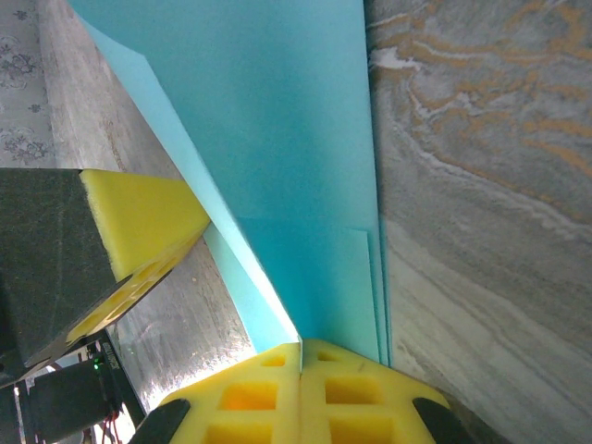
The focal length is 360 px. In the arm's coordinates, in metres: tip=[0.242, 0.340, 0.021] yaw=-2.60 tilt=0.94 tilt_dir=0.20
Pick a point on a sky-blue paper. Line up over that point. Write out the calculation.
Sky-blue paper: pixel (250, 90)
Where the gripper would land: (318, 351)
Gap right in the image ≈ -0.010 m
Gap up in the image ≈ 0.068 m
Image right, in the arm's axes = (cos(yaw), sin(yaw)) = (cos(-2.60), sin(-2.60)) = (-0.857, -0.516)
Image up, in the arm's axes = (-sin(yaw), cos(yaw)) = (0.516, -0.857)
Move = gap right × image right + gap up × image up = -0.010 × (-0.857, -0.516) + 0.068 × (0.516, -0.857) = (0.044, -0.053) m
New position = tip + move = (0.242, 0.340) + (0.044, -0.053) = (0.286, 0.287) m
Distance to move = √(0.044² + (-0.053)²) = 0.069 m
Lined up before moving (within 0.02 m)? 0.069 ≥ 0.02, so no
